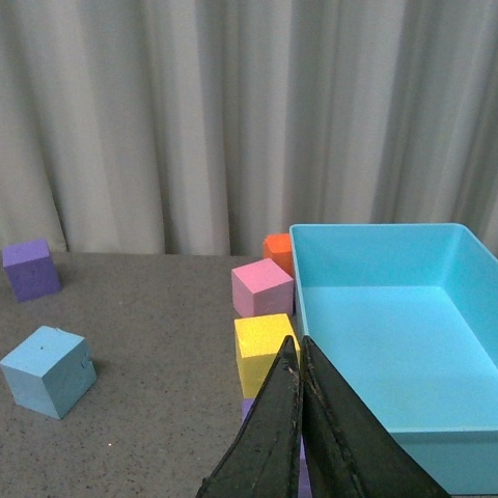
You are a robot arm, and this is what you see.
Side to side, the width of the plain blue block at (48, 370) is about 9.5 cm.
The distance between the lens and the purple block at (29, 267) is 57.8 cm.
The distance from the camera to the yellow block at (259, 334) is 43.5 cm.
